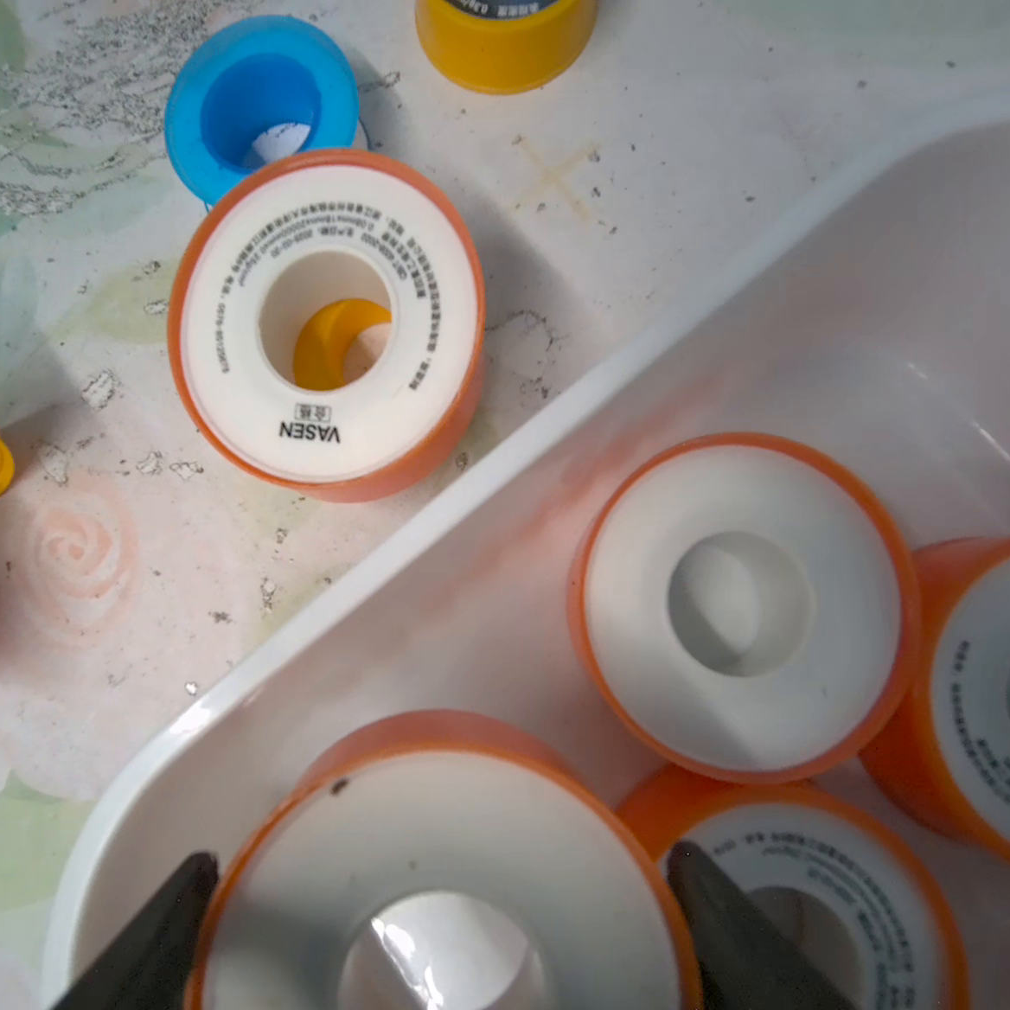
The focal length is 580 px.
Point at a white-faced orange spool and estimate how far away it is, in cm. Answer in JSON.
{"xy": [329, 228], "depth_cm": 13.5}
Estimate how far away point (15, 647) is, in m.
0.17
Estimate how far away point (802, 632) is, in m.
0.13
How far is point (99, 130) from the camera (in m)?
0.19
